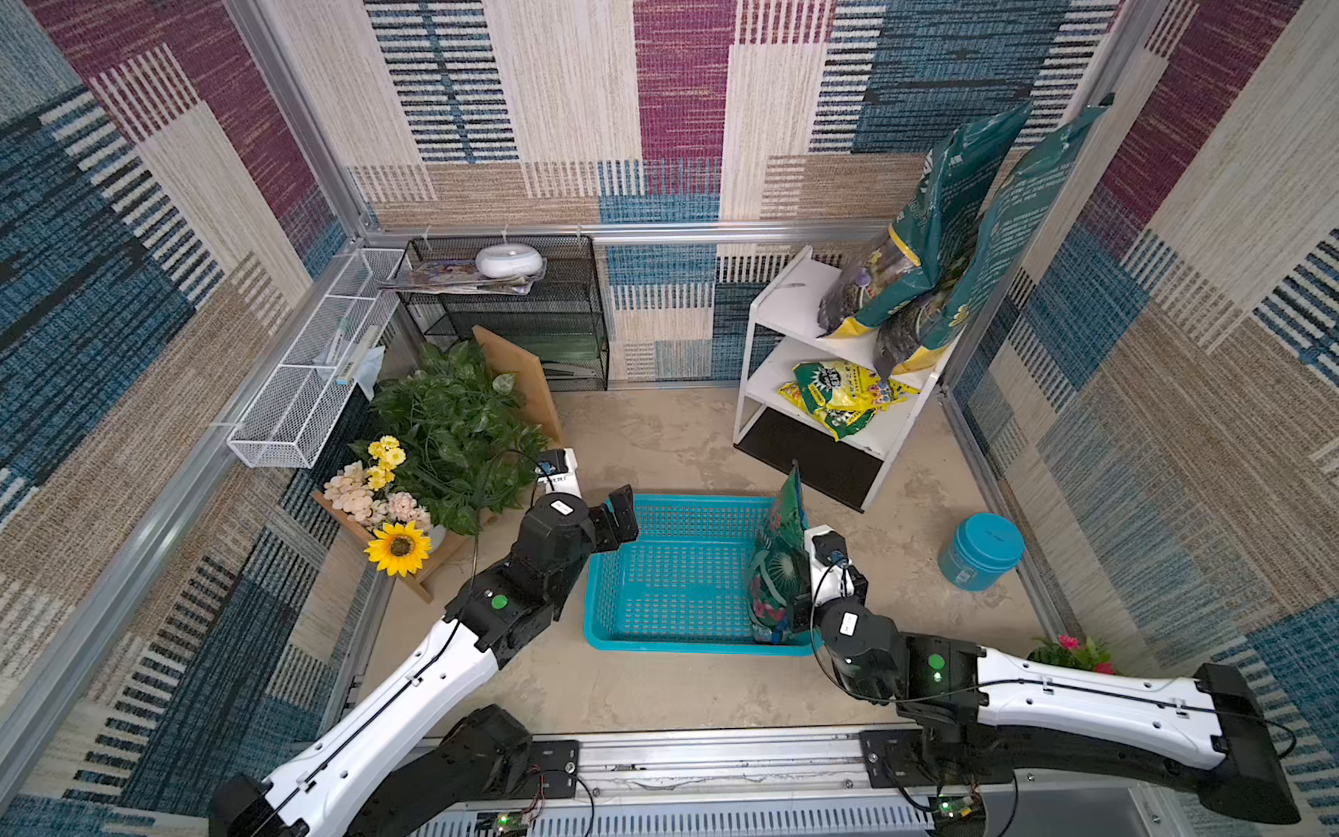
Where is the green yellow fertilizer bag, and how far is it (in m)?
(843, 397), 0.898 m
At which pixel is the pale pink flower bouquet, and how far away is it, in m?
(350, 490), 0.758 m
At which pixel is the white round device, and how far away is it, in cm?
(506, 259), 88.6 cm
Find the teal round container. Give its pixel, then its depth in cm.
(986, 549), 83.7 cm
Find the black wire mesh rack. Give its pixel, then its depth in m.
(559, 320), 1.128 m
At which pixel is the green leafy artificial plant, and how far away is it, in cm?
(457, 425), 82.7 cm
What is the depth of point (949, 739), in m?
0.656
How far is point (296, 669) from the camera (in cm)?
79.1
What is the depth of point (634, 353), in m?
1.205
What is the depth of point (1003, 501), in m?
1.074
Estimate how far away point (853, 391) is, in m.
0.913
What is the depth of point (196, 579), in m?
0.627
